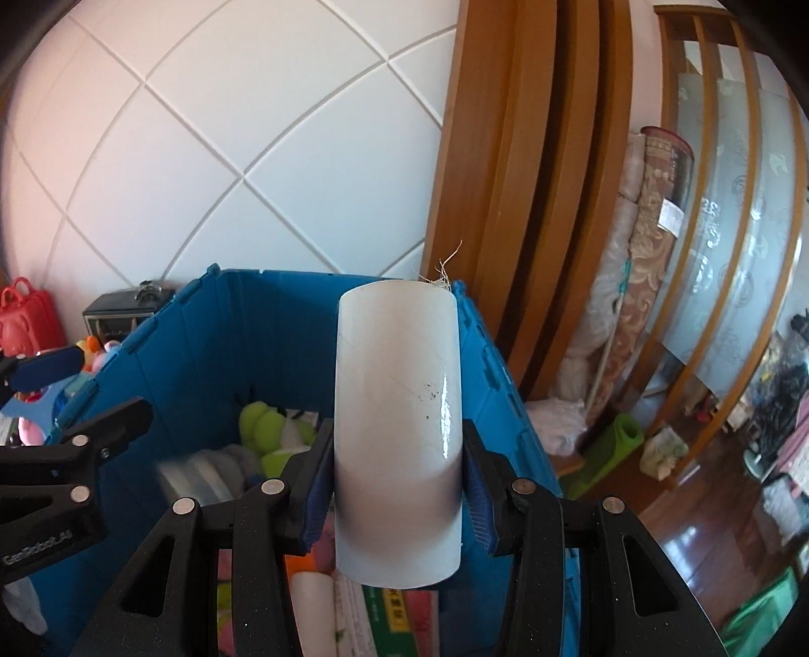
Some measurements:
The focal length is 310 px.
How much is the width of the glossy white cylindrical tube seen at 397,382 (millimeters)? 41 mm.
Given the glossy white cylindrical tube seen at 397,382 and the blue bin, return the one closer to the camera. The glossy white cylindrical tube.
